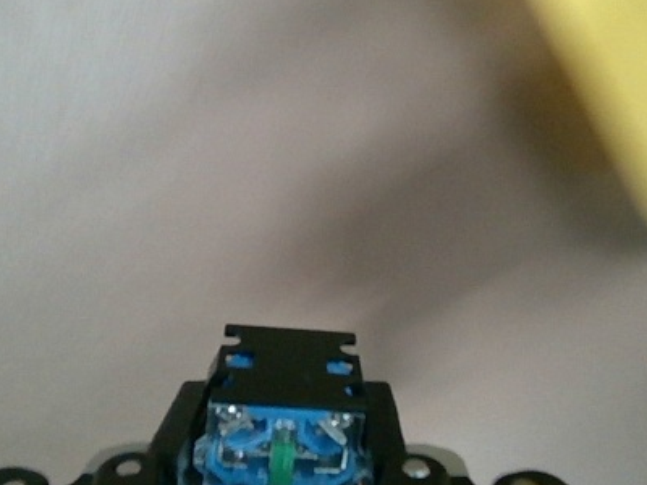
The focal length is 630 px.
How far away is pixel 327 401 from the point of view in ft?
0.428

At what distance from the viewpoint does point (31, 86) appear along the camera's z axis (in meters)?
0.199

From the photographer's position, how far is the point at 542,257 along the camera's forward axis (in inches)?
9.02

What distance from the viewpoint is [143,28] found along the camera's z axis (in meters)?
0.193

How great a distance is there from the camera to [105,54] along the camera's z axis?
196 mm

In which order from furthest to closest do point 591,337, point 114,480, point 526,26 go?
point 591,337, point 526,26, point 114,480

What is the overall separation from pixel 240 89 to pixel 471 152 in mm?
81

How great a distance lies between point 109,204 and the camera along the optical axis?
0.216 metres

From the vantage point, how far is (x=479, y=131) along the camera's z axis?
209 millimetres

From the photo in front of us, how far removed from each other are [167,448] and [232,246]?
102 mm

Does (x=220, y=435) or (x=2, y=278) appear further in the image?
(x=2, y=278)

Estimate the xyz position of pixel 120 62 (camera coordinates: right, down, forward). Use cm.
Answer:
(-6.5, -5.8, 19.7)

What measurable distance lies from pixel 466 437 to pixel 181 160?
0.158 metres

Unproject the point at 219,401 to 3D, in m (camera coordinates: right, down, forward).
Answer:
(-0.021, 0.031, 0.128)

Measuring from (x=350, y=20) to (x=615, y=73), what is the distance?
0.081 meters

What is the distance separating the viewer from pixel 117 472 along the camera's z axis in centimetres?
12.0

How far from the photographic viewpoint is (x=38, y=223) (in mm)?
218

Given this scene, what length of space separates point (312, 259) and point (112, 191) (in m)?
0.073

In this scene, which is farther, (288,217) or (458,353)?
(458,353)

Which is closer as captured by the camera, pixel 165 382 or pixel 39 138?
pixel 39 138

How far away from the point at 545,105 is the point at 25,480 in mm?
180

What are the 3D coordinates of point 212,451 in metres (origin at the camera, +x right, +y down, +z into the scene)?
(-0.022, 0.042, 0.129)

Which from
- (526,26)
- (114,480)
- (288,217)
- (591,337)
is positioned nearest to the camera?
(114,480)
